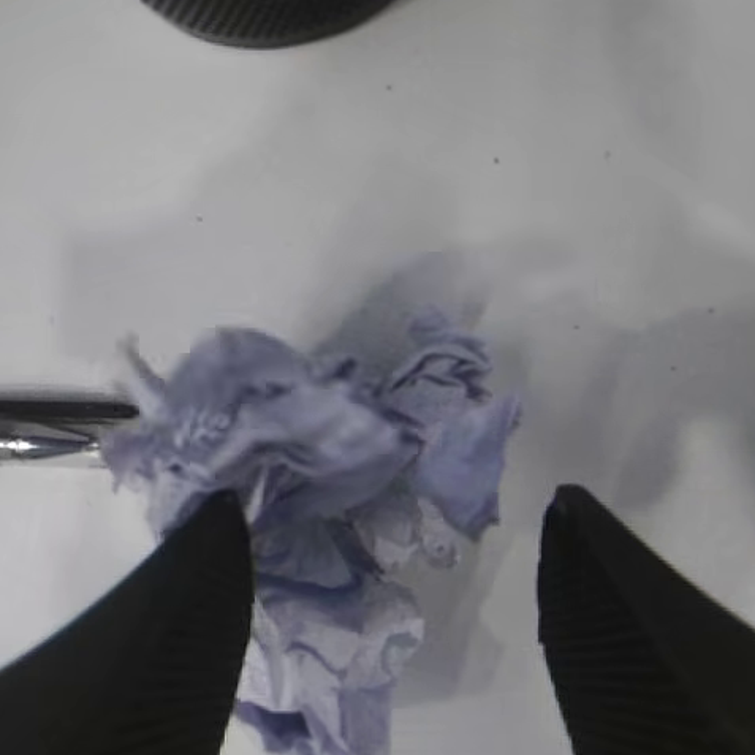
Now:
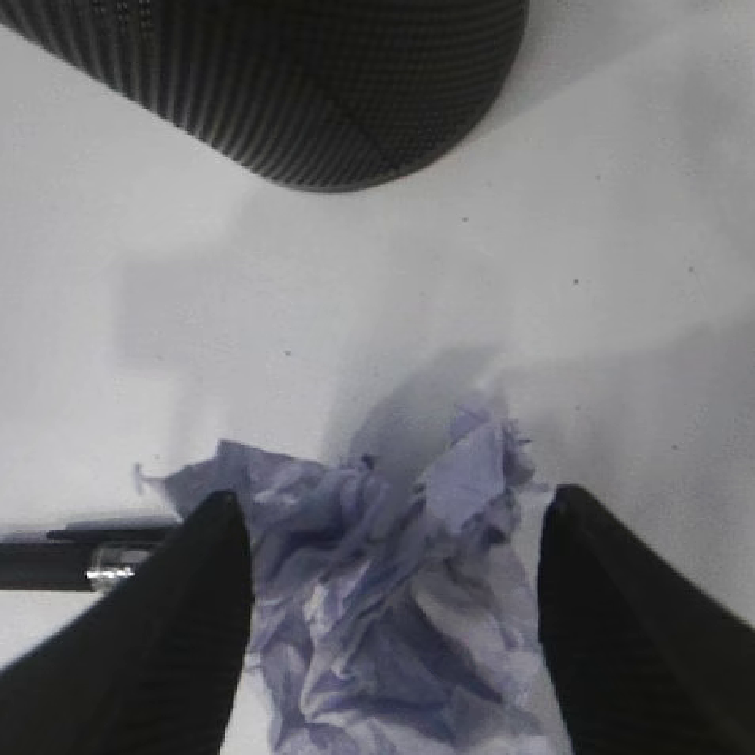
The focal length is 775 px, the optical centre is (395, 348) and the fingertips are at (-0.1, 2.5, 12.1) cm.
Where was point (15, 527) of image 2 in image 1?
out of view
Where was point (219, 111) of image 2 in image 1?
out of view
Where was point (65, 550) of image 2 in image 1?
out of view
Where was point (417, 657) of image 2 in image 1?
[334, 543]
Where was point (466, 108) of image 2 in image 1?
out of view
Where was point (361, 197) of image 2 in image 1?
[284, 56]
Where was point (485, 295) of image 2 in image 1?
[419, 175]
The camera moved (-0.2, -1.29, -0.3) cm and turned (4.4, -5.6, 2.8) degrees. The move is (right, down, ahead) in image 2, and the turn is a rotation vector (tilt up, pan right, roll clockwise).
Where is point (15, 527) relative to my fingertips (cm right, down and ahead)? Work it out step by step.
Match in image 1: out of view, so can't triangulate
Estimated depth ≈ 18.4 cm
Right of the camera = (x − centre x) × depth / focal length = (15 − 395) × 18.4 / 775 = -9.0 cm
Down from the camera = (y − centre y) × depth / focal length = (527 − 348) × 18.4 / 775 = 4.2 cm
Offset = (right, down, depth) − fingertips = (-9.0, 4.2, 18.4) − (-0.1, 2.5, 12.1) = (-8.9, 1.7, 6.3) cm
Would the fingertips close on that exact spot? no
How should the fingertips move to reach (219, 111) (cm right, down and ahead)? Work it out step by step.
Match in image 1: out of view, so can't triangulate
Estimated depth ≈ 11.1 cm
Right of the camera = (x − centre x) × depth / focal length = (219 − 395) × 11.1 / 775 = -2.5 cm
Down from the camera = (y − centre y) × depth / focal length = (111 − 348) × 11.1 / 775 = -3.4 cm
Offset = (right, down, depth) − fingertips = (-2.5, -3.4, 11.1) − (-0.1, 2.5, 12.1) = (-2.4, -5.9, -1.0) cm
Would the fingertips close on that exact spot? no
